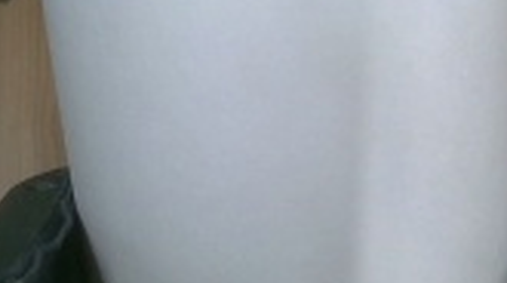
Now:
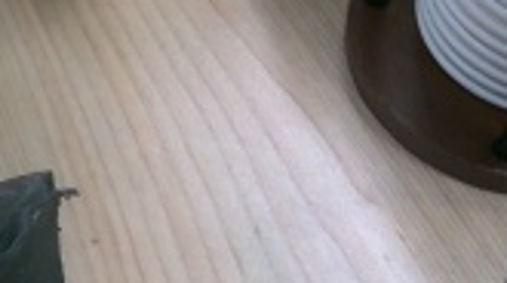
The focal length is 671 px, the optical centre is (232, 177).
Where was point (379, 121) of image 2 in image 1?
out of view
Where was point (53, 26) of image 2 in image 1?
hidden
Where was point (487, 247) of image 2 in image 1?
out of view
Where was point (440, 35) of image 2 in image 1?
out of view
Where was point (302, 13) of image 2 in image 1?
out of view
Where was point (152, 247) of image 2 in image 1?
out of view
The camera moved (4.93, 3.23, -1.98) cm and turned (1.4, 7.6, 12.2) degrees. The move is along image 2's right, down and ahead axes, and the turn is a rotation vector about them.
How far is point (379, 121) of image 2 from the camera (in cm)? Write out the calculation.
Match in image 1: out of view, so can't triangulate
Depth by eye ≈ 20.7 cm
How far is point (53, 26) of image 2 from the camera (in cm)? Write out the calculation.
Match in image 1: hidden, so can't triangulate
Depth by eye ≈ 23.1 cm
